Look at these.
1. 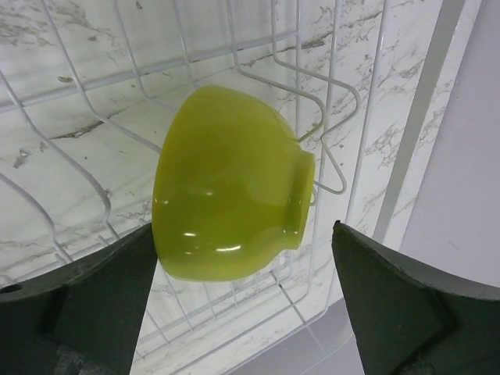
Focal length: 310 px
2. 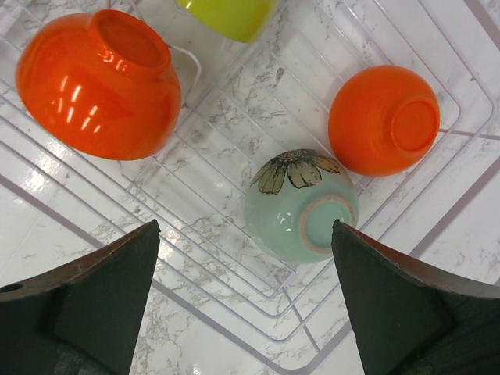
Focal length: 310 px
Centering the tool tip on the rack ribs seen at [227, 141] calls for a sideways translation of 2 centimeters left.
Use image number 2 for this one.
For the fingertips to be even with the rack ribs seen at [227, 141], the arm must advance 16 centimeters.
